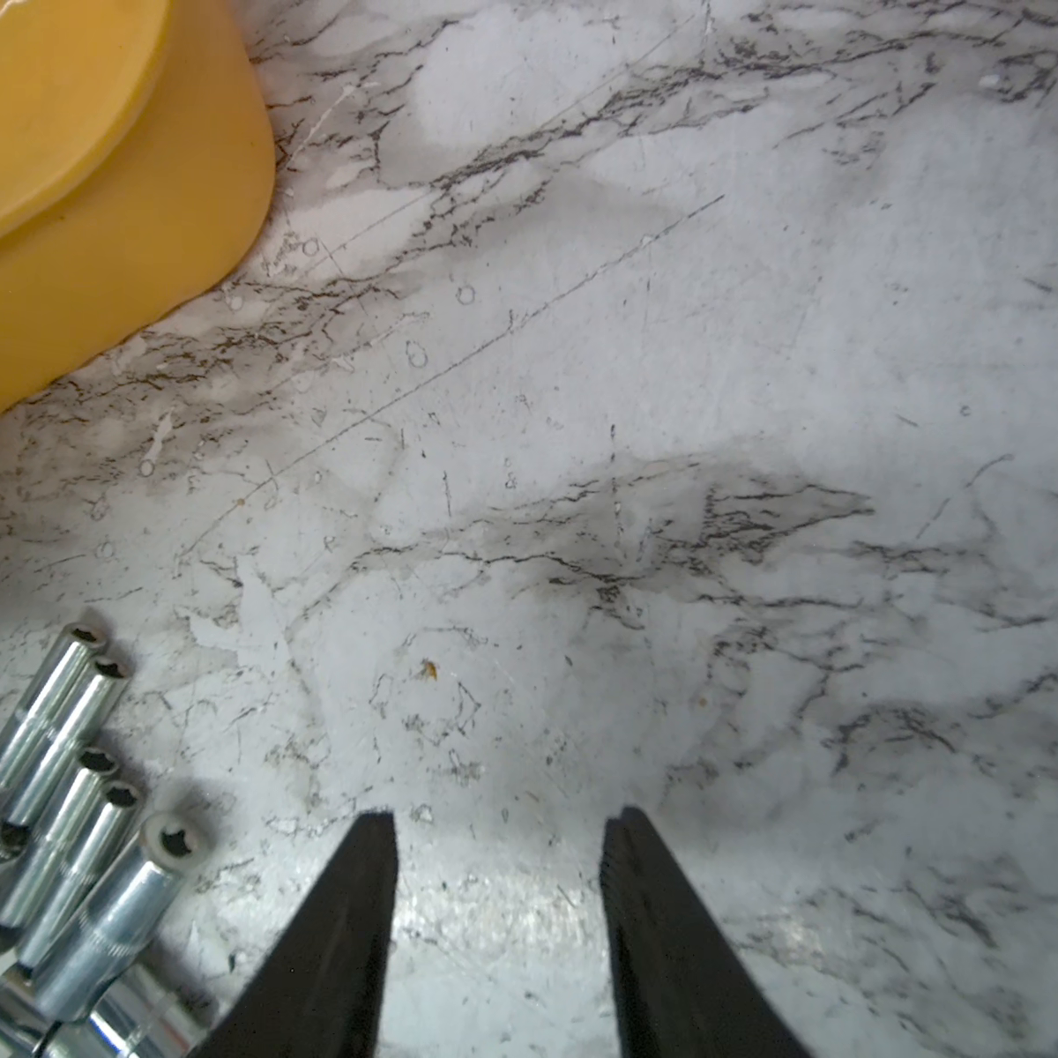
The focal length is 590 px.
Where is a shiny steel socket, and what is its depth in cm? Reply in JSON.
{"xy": [93, 949], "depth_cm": 15.6}
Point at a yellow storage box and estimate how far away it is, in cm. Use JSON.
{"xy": [18, 141], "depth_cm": 21.1}
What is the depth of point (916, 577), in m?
0.145
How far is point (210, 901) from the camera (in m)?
0.166
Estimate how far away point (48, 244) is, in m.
0.140
